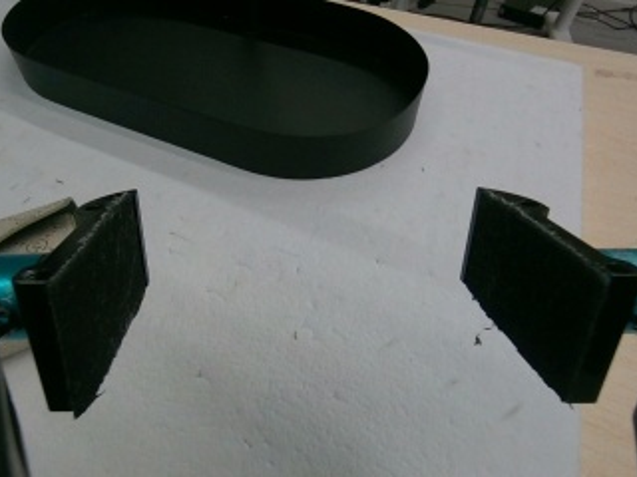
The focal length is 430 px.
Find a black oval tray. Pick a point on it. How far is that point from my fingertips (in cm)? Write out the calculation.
Where the fingertips would meet: pixel (304, 263), depth ~ 11.2 cm
Black oval tray: pixel (275, 84), depth ~ 29.9 cm
Forward = object depth - fingertip depth = 29.9 - 11.2 = 18.7 cm
Right of the fingertips ~ -0.5 cm
Down from the fingertips ~ -11.3 cm
Total distance = sqrt(forward**2 + right**2 + down**2) = sqrt(18.7**2 + (-0.5)**2 + (-11.3)**2) = 21.9 cm
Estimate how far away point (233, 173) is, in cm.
24.3
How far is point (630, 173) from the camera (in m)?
0.26
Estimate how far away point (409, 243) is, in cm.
21.0
